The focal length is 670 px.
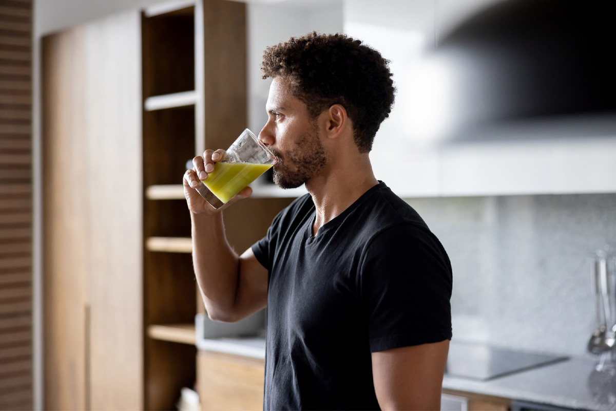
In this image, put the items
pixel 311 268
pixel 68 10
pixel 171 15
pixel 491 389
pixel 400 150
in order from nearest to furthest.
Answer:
pixel 311 268, pixel 491 389, pixel 400 150, pixel 171 15, pixel 68 10

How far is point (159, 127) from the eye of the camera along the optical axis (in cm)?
286

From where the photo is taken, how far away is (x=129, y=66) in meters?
2.83

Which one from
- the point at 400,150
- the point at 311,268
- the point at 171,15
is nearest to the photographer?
the point at 311,268

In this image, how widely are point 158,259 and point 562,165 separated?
170 centimetres

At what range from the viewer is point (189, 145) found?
9.70 ft

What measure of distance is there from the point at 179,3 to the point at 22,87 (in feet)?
3.41

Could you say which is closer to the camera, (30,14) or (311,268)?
(311,268)

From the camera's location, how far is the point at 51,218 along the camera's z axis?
127 inches

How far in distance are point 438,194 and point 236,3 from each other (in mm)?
1187

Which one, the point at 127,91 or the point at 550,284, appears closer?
the point at 550,284

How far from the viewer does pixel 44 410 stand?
3285 millimetres

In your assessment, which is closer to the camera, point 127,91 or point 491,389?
point 491,389

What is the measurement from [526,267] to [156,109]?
5.27 feet

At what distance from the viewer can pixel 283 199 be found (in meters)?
2.91

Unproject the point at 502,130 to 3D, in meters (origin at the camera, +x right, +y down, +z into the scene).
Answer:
(0.58, -0.22, 2.00)

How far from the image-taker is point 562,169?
73.8 inches

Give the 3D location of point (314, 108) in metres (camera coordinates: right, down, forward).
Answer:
(0.01, -0.18, 1.24)

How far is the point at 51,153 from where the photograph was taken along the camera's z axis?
10.6ft

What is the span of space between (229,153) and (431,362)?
56 cm

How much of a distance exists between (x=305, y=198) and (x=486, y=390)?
30.9 inches

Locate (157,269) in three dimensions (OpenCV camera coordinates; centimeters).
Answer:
(-64, 27, 286)

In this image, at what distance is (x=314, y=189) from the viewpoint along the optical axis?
4.25 feet
